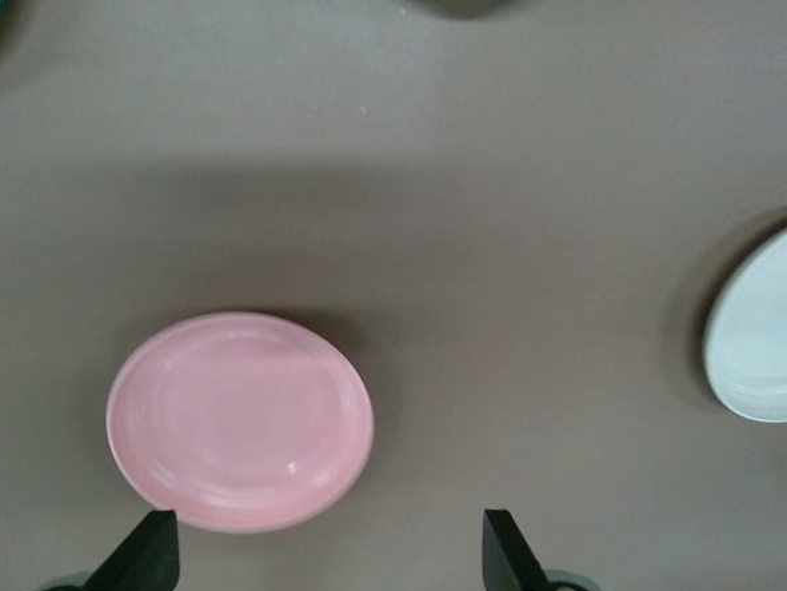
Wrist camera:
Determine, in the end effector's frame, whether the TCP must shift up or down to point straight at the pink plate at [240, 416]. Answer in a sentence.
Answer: Move the gripper down.
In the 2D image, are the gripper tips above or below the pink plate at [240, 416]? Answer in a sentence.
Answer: In the 2D image, the gripper tips are below the pink plate at [240, 416].
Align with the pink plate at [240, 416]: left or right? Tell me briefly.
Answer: Left, that's it.
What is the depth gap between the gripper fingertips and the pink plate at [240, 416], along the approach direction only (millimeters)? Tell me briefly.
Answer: 247 millimetres in the pointing direction.
